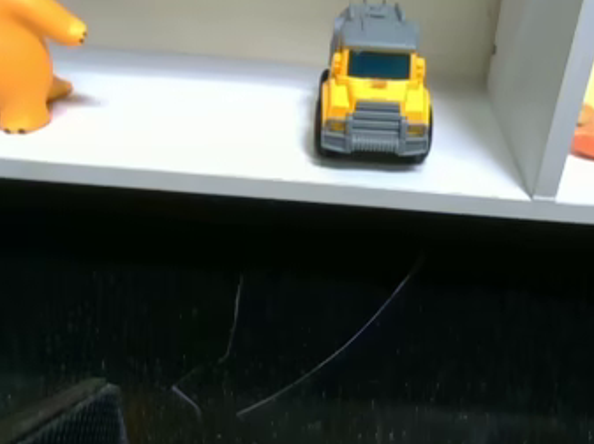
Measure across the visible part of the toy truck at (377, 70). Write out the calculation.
Real span ≈ 8.0 cm
Opposite edges: (371, 154), (383, 5)
Apparent span = √((383 − 371)² + (154 − 5)²) = 149 px
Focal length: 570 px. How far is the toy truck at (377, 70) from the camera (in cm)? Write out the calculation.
Depth = focal length × real span / apparent span = 570 × 8.0 / 149 = 30.6 cm
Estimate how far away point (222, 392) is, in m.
0.293
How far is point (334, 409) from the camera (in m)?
0.288
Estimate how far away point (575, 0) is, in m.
0.260
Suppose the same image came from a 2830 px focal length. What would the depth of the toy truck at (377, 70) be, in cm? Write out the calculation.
Depth = focal length × real span / apparent span = 2830 × 8.0 / 149 = 151.9 cm
